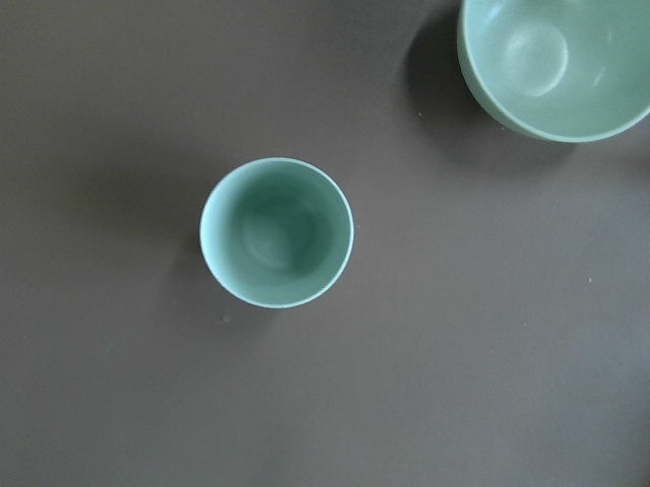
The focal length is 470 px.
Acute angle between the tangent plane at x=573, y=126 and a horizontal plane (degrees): 62
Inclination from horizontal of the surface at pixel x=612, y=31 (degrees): 51
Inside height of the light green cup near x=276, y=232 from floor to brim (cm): 8.4
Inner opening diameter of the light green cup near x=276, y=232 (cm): 7.2
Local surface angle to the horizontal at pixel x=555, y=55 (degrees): 10
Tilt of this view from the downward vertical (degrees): 4
